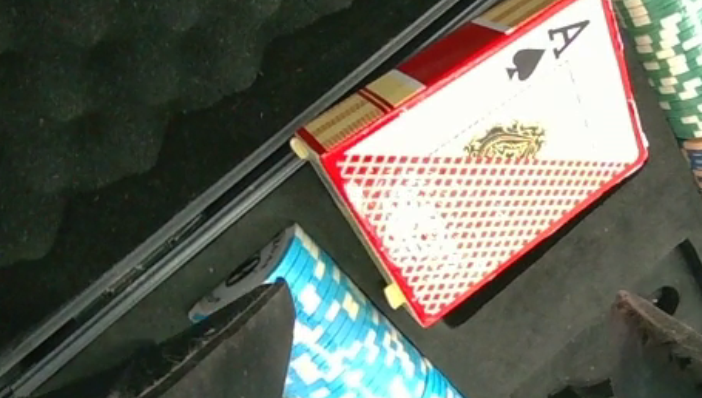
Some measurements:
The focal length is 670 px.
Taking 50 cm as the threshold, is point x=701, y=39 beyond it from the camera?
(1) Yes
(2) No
2

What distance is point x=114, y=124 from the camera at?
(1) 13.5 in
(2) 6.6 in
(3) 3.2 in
2

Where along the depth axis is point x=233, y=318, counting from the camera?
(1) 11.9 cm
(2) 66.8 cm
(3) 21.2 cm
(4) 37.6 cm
1

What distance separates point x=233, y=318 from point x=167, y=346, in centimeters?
1.4 cm

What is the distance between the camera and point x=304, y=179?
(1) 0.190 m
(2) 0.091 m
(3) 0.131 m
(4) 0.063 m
1

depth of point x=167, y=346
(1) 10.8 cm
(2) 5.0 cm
1

